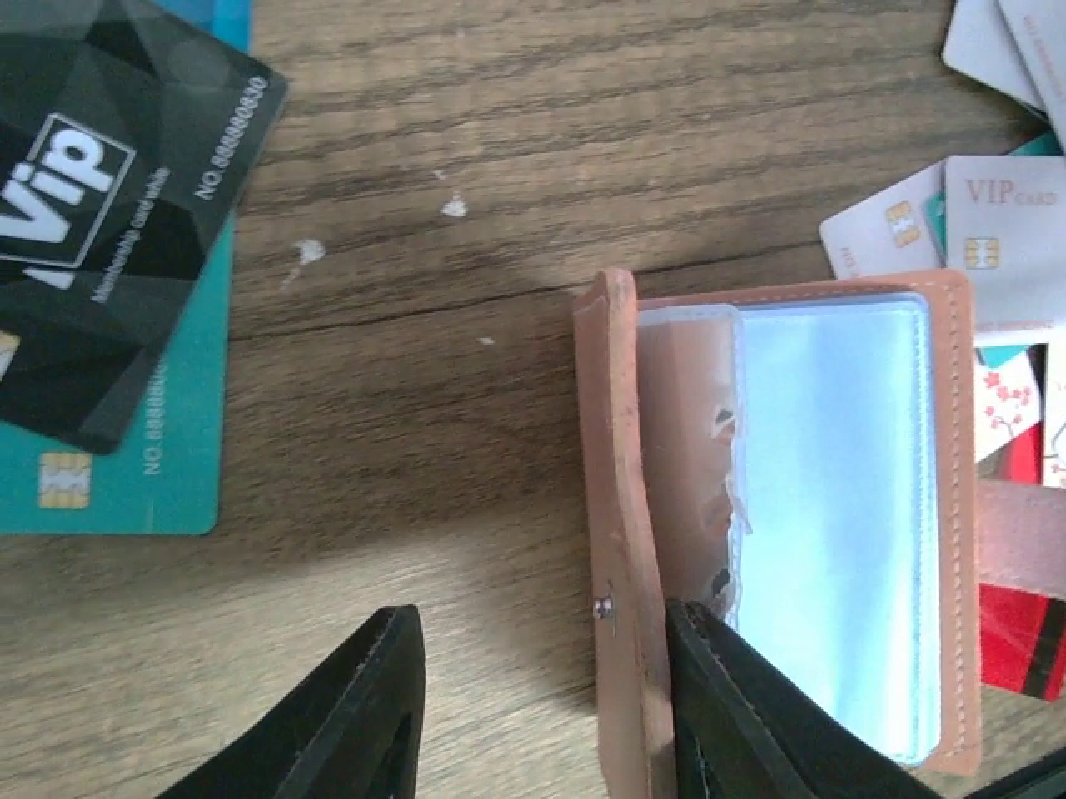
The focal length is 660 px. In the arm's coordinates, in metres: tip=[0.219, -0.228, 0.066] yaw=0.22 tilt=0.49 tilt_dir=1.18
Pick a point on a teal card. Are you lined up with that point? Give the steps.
Teal card: pixel (134, 433)
Where the gripper would land: (469, 546)
Error right in the image ≈ -0.068 m
Error up in the image ≈ 0.029 m
Image right, in the arm's axes = (cos(yaw), sin(yaw)) = (cos(0.22), sin(0.22)) = (0.976, 0.218)
Image up, in the arm's axes = (-sin(yaw), cos(yaw)) = (-0.218, 0.976)
Move = error right · image right + error up · image up = -0.068 · (0.976, 0.218) + 0.029 · (-0.218, 0.976) = (-0.073, 0.013) m
Target = tip + move = (0.219, -0.228) + (-0.073, 0.013) = (0.146, -0.215) m
Length of the move = √((-0.073)² + 0.013²) = 0.074 m
Lined up (within 0.02 m)? 0.074 ≥ 0.02, so no
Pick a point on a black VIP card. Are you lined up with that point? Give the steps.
Black VIP card: pixel (102, 183)
Where the gripper would land: (469, 546)
Error right in the image ≈ -0.072 m
Error up in the image ≈ 0.078 m
Image right, in the arm's axes = (cos(yaw), sin(yaw)) = (cos(0.22), sin(0.22)) = (0.976, 0.218)
Image up, in the arm's axes = (-sin(yaw), cos(yaw)) = (-0.218, 0.976)
Move = error right · image right + error up · image up = -0.072 · (0.976, 0.218) + 0.078 · (-0.218, 0.976) = (-0.087, 0.060) m
Target = tip + move = (0.219, -0.228) + (-0.087, 0.060) = (0.132, -0.168) m
Length of the move = √((-0.087)² + 0.060²) = 0.106 m
Lined up (within 0.02 m)? 0.106 ≥ 0.02, so no
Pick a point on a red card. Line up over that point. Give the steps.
Red card: pixel (1016, 633)
Where the gripper would land: (469, 546)
Error right in the image ≈ 0.174 m
Error up in the image ≈ -0.043 m
Image right, in the arm's axes = (cos(yaw), sin(yaw)) = (cos(0.22), sin(0.22)) = (0.976, 0.218)
Image up, in the arm's axes = (-sin(yaw), cos(yaw)) = (-0.218, 0.976)
Move = error right · image right + error up · image up = 0.174 · (0.976, 0.218) + (-0.043) · (-0.218, 0.976) = (0.179, -0.004) m
Target = tip + move = (0.219, -0.228) + (0.179, -0.004) = (0.398, -0.232) m
Length of the move = √(0.179² + (-0.004)²) = 0.179 m
Lined up before moving (within 0.02 m)? 0.179 ≥ 0.02, so no
